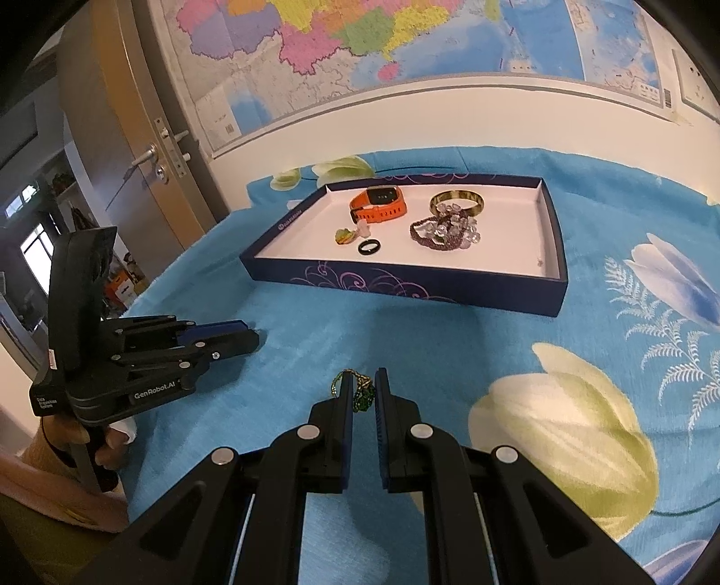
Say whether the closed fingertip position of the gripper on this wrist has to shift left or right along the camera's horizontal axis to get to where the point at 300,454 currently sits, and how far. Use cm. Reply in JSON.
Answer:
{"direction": "left", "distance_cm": 1.7}

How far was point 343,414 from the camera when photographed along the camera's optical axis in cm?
8.4

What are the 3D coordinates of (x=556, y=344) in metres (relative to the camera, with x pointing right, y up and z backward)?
(0.120, -0.020, -0.138)

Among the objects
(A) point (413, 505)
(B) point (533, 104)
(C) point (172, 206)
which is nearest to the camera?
(A) point (413, 505)

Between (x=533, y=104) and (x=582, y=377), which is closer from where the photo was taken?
(x=582, y=377)

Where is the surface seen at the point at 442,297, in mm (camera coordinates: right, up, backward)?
(57, 10, -188)

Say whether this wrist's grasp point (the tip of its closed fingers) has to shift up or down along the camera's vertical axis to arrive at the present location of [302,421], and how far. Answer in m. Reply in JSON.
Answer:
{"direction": "down", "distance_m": 0.030}

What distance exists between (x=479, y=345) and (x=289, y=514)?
14.4cm

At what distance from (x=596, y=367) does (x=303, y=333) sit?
0.674 feet

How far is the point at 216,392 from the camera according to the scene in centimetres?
18.7

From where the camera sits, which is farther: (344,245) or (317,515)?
(344,245)

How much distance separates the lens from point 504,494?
4.8cm

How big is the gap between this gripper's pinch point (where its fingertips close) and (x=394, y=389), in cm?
3.2

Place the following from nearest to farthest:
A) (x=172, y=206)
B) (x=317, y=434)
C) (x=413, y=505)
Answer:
(x=317, y=434) < (x=413, y=505) < (x=172, y=206)

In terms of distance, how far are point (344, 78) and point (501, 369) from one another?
0.444 meters

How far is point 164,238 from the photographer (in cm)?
67.4

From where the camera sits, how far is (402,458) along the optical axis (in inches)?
2.60

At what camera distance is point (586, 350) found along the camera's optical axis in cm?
12.7

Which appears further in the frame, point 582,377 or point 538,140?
point 538,140

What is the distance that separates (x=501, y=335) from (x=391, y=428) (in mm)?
113

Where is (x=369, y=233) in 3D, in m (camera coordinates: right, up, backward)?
(0.009, 0.082, -0.282)

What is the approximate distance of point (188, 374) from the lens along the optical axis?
5.27 inches

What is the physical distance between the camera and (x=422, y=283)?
0.186 m

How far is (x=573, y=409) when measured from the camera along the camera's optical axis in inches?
4.19

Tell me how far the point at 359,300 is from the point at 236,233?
0.312m

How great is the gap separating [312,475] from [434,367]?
111mm

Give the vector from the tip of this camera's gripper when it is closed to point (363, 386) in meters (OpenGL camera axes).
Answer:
(0.000, 0.002, 0.006)
